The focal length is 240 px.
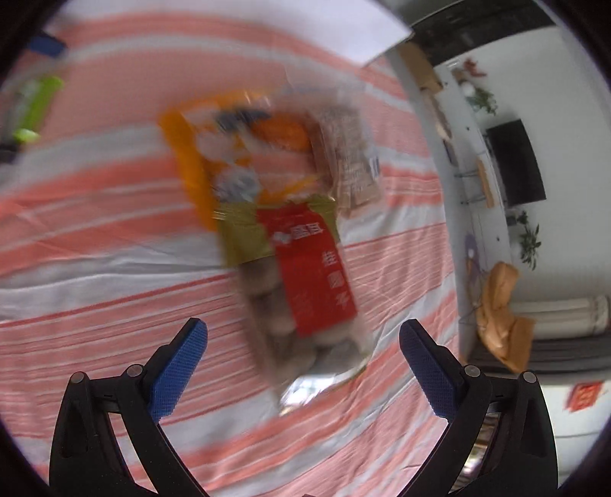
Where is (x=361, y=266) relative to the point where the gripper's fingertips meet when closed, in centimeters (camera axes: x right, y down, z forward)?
(4.4, -2.7, 4.9)

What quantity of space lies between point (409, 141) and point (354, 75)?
0.109 metres

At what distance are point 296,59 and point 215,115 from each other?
0.380 feet

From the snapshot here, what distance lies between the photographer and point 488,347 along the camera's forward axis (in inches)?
46.84

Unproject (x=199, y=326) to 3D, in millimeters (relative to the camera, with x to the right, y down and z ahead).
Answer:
(-49, 34, 100)

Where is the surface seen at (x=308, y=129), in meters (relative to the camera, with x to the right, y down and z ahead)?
(0.004, -0.088, 0.152)

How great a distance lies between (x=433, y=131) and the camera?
1725mm

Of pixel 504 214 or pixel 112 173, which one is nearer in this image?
pixel 112 173

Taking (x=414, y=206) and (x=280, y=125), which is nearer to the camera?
(x=280, y=125)

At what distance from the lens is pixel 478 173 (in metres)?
1.778

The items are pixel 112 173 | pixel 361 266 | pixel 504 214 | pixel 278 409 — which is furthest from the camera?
pixel 504 214

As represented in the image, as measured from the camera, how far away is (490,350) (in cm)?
118.3

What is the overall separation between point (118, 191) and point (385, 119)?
27.0 cm

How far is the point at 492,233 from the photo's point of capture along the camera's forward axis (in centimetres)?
179.6

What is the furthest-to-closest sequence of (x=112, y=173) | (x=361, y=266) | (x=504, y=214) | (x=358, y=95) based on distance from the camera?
(x=504, y=214)
(x=358, y=95)
(x=361, y=266)
(x=112, y=173)

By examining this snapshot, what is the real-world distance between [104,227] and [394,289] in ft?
0.721

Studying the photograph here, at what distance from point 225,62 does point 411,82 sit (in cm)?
253.8

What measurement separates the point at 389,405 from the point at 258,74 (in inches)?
12.49

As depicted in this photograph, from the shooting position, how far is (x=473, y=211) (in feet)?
6.247

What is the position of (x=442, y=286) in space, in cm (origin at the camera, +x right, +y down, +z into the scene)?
(18.0, 4.3, 26.6)

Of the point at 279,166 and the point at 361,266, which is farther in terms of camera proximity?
the point at 361,266

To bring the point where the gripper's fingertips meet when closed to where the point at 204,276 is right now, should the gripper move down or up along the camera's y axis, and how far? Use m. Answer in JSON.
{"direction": "up", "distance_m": 0.025}

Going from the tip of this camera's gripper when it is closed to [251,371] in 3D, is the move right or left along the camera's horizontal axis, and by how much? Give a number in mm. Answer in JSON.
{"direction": "left", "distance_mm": 31}

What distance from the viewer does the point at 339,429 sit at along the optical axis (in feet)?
0.498

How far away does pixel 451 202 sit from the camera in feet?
5.513

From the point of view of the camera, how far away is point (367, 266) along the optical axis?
0.599 feet

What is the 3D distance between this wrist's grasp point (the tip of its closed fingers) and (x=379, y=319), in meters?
0.086
